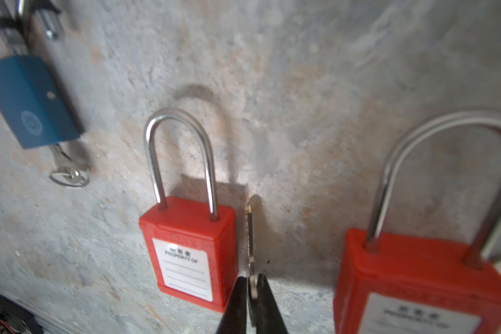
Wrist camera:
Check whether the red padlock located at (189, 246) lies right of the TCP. No.
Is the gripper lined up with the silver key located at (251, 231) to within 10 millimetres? No.
